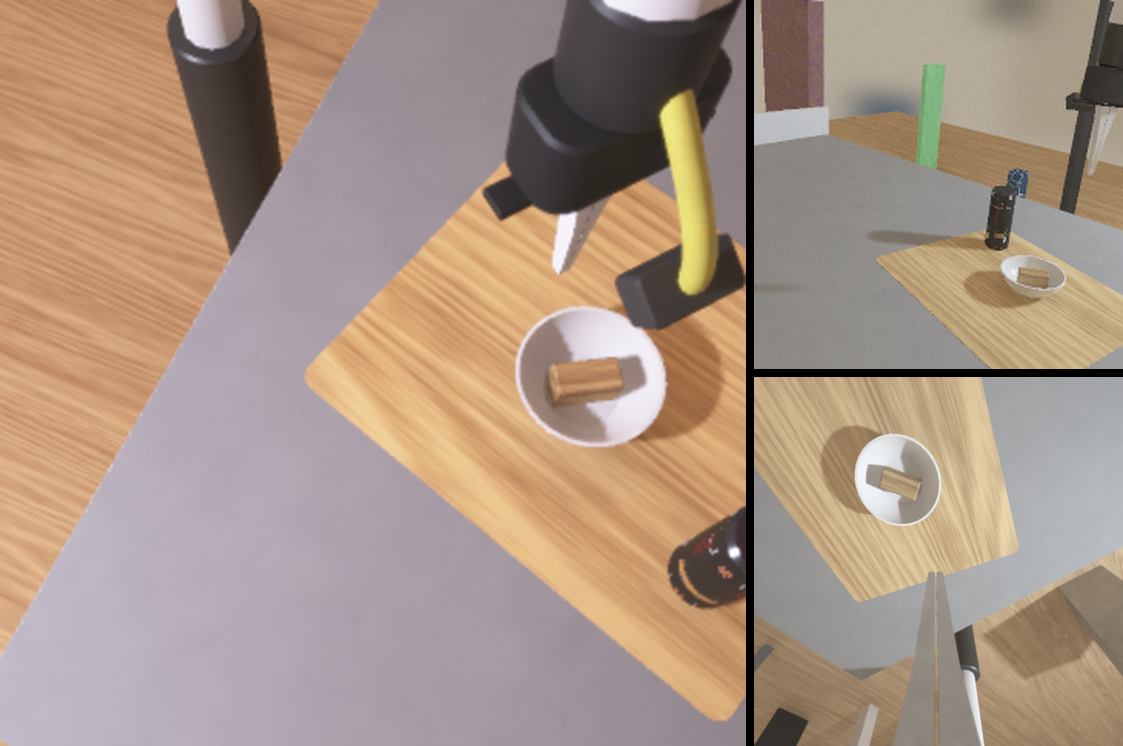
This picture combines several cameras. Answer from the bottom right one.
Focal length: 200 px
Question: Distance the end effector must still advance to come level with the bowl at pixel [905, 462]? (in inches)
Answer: Estimated 9.1 in.

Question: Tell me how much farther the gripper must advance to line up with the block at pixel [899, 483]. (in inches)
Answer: About 7.8 in.

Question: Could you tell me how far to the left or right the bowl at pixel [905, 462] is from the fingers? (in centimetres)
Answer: About 4.2 cm to the left, I think.

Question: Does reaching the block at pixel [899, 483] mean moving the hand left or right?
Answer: Left for the block at pixel [899, 483].

